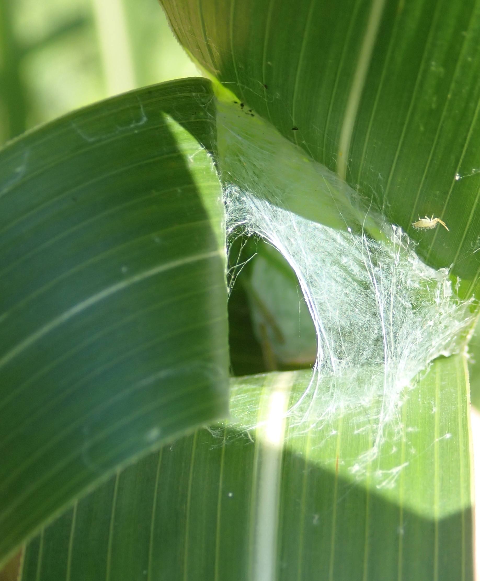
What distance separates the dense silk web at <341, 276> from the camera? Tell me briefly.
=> Around 57 mm.
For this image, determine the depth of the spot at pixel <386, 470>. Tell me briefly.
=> That's 48 mm.
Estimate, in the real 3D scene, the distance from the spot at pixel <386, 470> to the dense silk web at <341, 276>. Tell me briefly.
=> Roughly 19 mm.
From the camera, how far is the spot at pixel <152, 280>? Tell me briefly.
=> Roughly 39 mm.
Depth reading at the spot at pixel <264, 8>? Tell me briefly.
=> Close to 40 mm.
